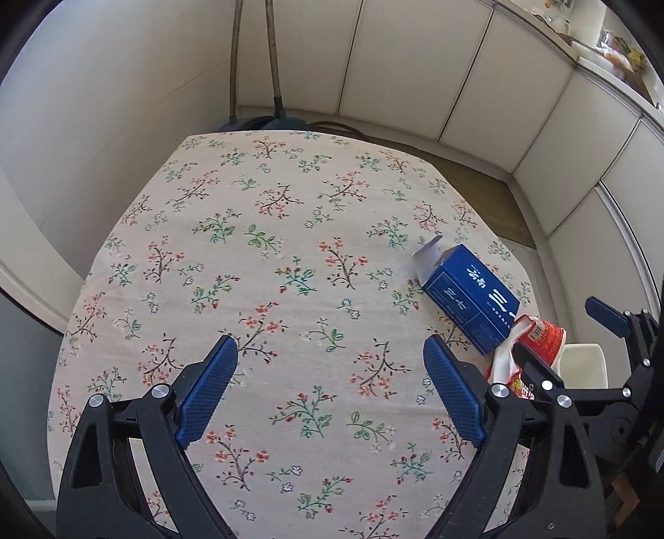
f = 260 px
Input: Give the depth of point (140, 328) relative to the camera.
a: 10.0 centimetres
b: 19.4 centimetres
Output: b
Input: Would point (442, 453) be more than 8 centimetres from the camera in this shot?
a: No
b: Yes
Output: b
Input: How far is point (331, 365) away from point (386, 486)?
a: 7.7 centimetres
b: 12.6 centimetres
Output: b
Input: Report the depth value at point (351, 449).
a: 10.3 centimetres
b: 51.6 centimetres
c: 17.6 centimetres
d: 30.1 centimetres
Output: c
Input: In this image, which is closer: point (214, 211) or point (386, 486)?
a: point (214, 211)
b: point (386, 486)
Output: b
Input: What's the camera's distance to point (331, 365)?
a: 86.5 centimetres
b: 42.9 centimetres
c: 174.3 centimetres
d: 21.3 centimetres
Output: d
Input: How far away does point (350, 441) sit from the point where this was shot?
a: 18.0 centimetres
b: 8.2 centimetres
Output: a
